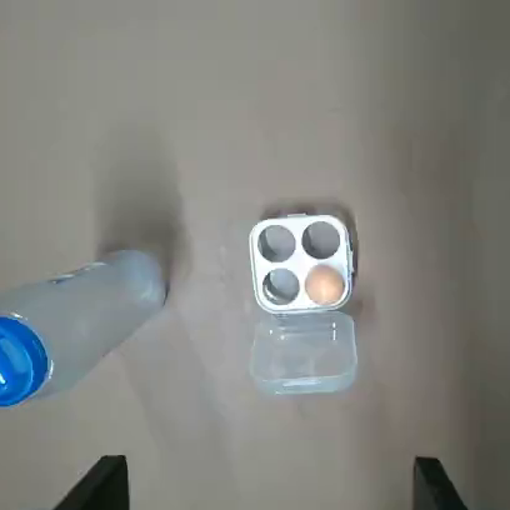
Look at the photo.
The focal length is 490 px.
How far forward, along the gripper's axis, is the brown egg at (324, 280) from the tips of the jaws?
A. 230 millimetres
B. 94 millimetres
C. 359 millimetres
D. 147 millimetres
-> C
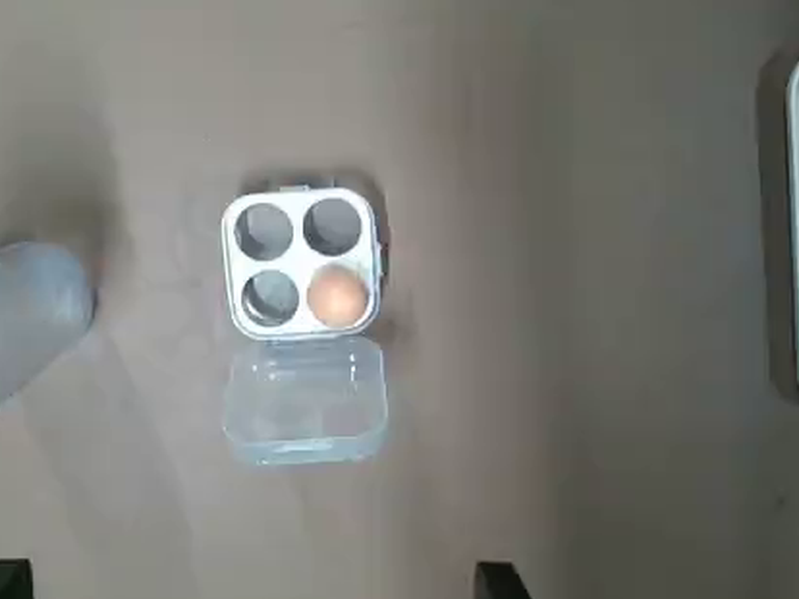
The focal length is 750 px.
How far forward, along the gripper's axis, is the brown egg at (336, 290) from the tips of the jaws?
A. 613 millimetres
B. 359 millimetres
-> B
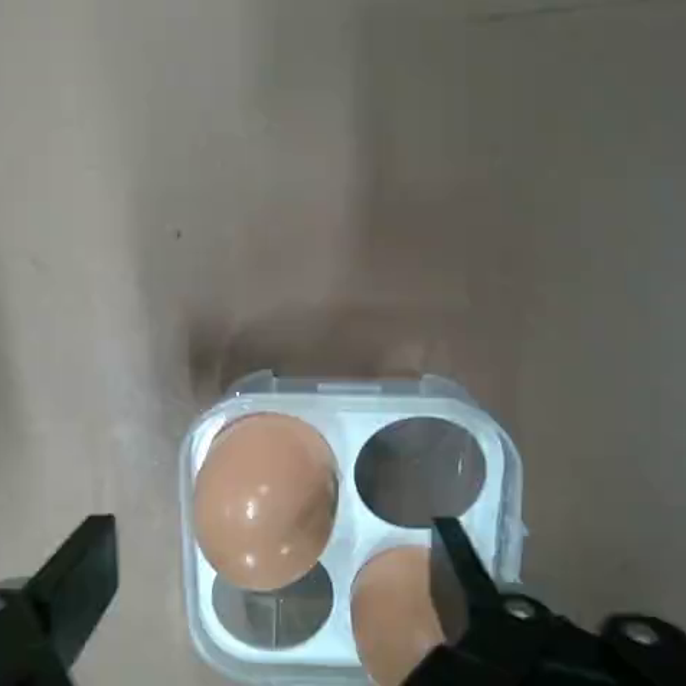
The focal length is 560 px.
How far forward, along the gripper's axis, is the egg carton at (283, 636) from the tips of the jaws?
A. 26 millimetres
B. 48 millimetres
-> A
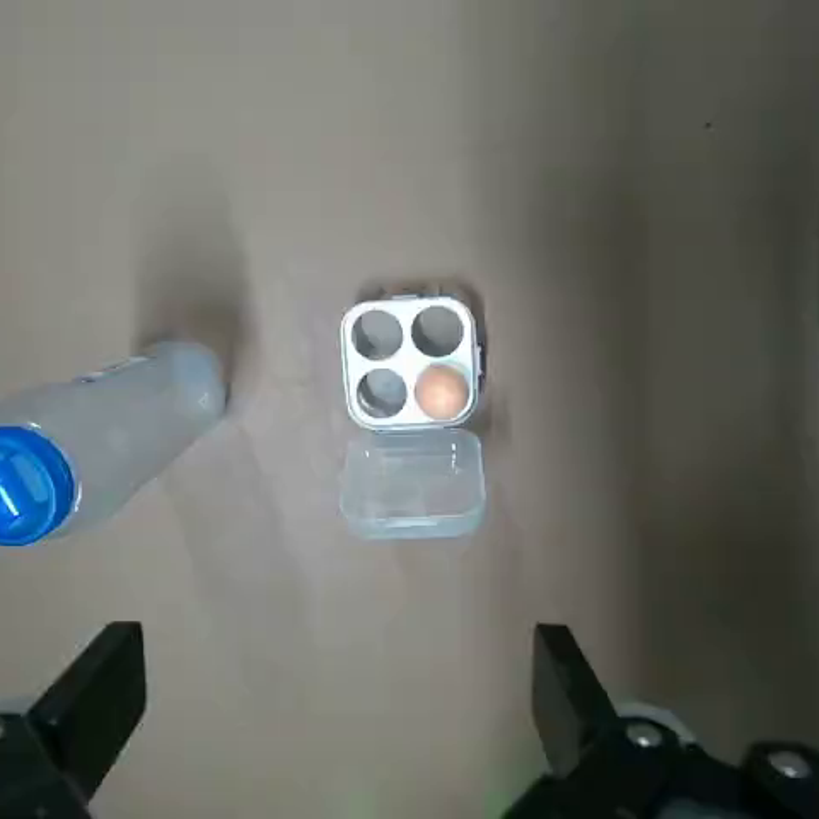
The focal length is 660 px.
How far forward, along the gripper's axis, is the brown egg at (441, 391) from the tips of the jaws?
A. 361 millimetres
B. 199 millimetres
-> A
